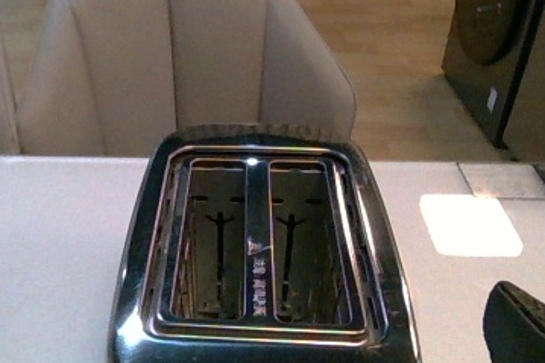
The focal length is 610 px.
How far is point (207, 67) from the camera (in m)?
0.934
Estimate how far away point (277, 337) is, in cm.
28.6
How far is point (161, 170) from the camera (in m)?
0.408
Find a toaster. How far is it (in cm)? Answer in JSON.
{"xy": [264, 354], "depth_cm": 27.9}
